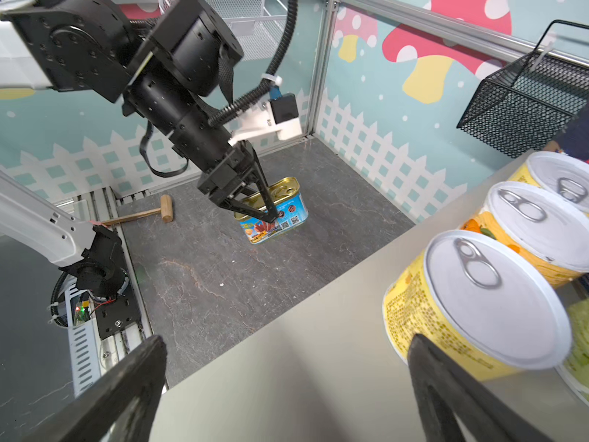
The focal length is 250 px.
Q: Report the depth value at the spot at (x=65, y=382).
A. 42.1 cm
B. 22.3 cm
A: A.
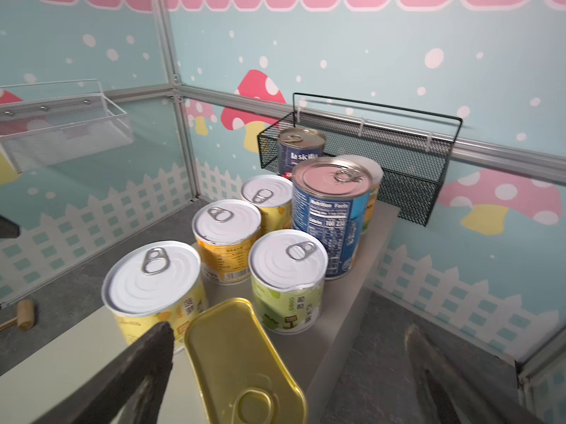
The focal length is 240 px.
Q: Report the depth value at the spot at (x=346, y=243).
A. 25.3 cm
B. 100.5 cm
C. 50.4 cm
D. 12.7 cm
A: A.
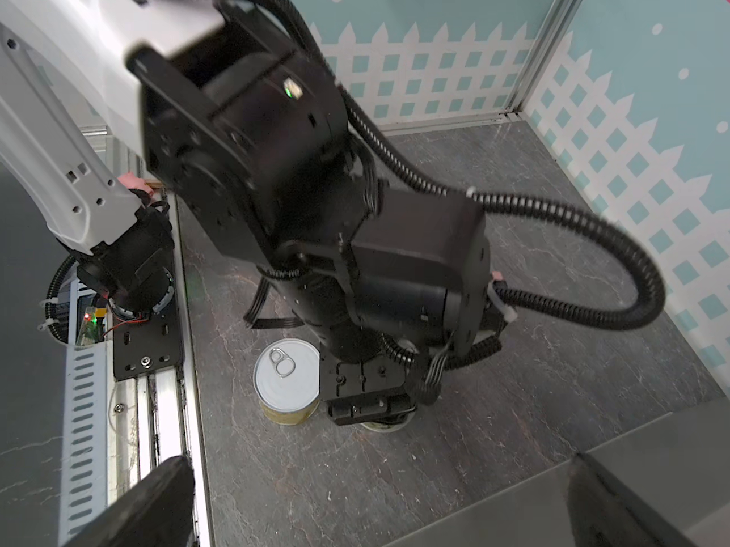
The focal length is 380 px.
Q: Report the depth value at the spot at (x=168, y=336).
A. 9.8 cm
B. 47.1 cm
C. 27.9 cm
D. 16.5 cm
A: B.
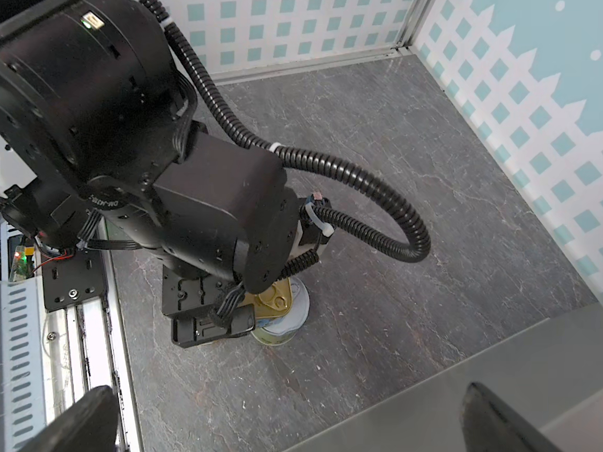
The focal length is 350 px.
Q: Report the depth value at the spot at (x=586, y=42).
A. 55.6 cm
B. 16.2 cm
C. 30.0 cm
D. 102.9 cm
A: A.
